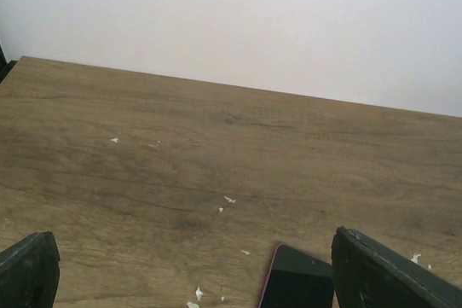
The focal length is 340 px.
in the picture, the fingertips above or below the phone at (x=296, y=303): above
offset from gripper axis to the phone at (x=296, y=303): 108 millimeters to the right and 241 millimeters down
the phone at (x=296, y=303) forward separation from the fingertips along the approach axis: 168 millimeters
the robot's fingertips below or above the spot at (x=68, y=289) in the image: above
